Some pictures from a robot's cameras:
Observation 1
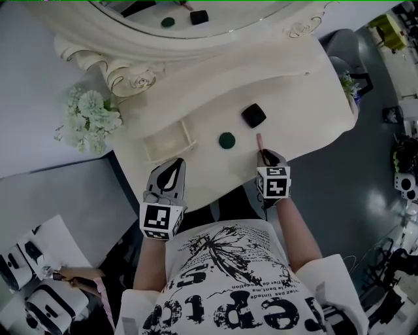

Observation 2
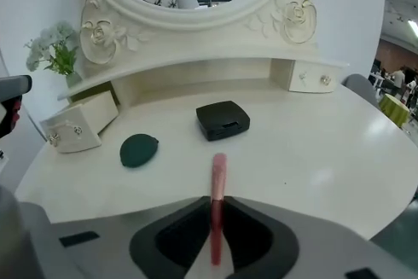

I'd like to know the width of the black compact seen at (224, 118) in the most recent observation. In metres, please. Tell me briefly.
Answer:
It's about 0.067 meters across.
